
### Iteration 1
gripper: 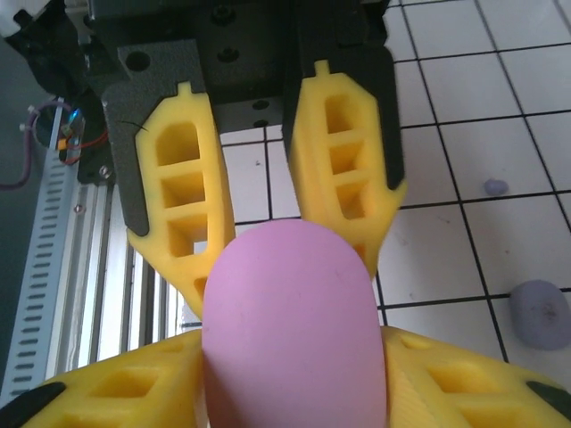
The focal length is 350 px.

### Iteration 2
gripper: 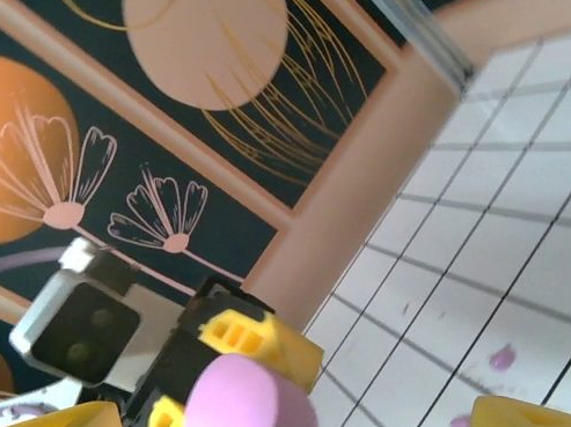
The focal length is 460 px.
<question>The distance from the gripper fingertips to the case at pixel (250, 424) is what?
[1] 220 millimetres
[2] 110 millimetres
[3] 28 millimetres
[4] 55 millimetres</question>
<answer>[4] 55 millimetres</answer>
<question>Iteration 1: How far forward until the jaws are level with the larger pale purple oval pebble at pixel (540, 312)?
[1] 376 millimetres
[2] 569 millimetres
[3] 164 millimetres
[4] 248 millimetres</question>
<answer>[3] 164 millimetres</answer>
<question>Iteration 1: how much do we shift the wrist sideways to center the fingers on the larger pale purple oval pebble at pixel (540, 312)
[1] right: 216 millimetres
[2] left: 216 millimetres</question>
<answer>[1] right: 216 millimetres</answer>
